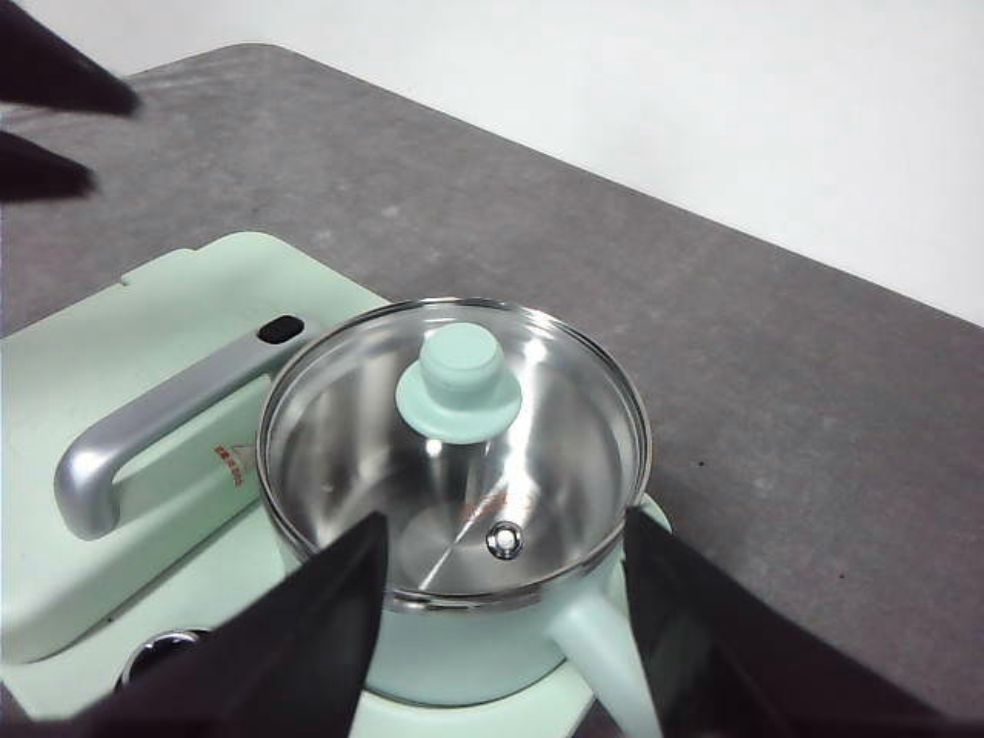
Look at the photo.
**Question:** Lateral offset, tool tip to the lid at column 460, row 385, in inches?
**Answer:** 0.7 left

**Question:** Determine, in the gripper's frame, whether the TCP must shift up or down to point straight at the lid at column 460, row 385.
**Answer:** down

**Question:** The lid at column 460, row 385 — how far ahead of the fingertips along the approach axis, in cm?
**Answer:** 12.8

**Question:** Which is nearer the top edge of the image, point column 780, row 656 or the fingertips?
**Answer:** the fingertips

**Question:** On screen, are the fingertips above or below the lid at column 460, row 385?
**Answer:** below

